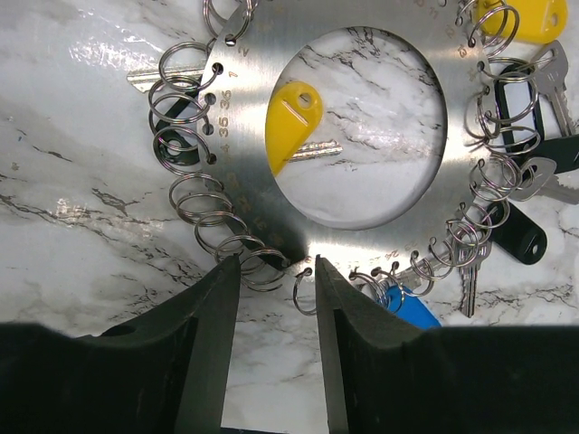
Input: Camera's view: is leftward or rightward the way to push the blue-capped key seen at (412, 311) so it ends up touching the yellow key seen at (296, 108)?
A) rightward
B) leftward
Output: B)
Input: With scissors working down from the picture's top, which of the yellow key seen at (296, 108) or the blue-capped key seen at (412, 311) do they reach first?
A) the yellow key
B) the blue-capped key
Output: A)
Input: Using the usual image convention with the origin at the top-left corner, which has a greater row index: the yellow key seen at (296, 108) or the blue-capped key seen at (412, 311)?
A) the yellow key
B) the blue-capped key
Output: B)
Input: If a vertical line swept across the image from left to right, which would it hit last: the blue-capped key seen at (412, 311) or the yellow key seen at (296, 108)?
A) the blue-capped key
B) the yellow key
Output: A)
